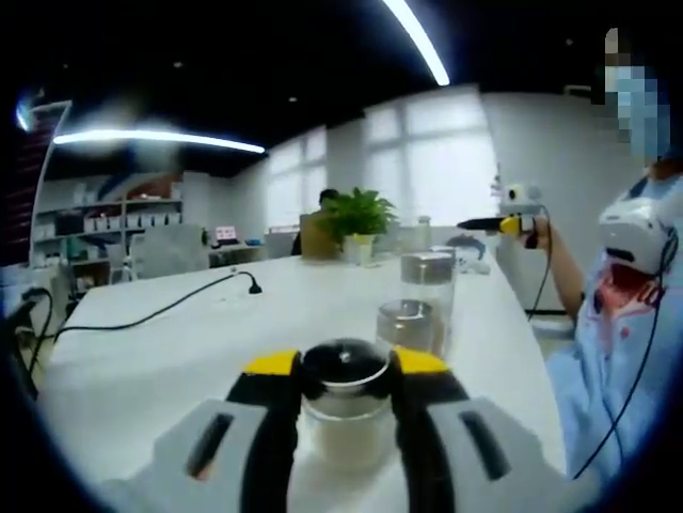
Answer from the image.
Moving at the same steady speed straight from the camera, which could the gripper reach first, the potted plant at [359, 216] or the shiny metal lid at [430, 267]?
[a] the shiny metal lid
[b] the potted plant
[a] the shiny metal lid
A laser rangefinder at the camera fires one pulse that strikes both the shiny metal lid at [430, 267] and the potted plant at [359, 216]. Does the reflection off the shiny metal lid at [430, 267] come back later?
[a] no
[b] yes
[a] no
